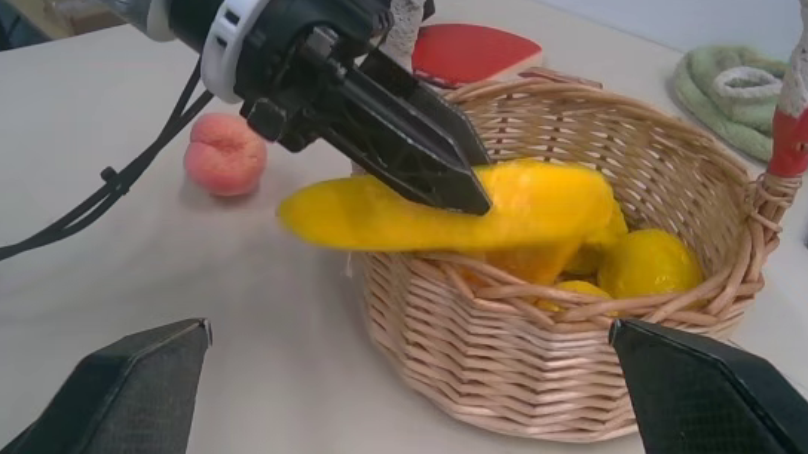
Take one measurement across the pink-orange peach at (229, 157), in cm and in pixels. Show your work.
True size: about 5.0 cm
Opposite edges: (188, 147), (264, 166)
Size in pixels = sqrt((264 - 188)^2 + (166 - 147)^2) = 78 px
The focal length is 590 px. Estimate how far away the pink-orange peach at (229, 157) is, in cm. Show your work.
Distance = focal length * true size / size in pixels = 590 * 5.0 / 78 = 37.8 cm
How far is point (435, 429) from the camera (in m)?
0.275
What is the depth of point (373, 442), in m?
0.270
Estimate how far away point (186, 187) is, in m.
0.415
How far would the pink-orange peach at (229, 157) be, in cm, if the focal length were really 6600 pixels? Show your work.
Distance = focal length * true size / size in pixels = 6600 * 5.0 / 78 = 423.1 cm
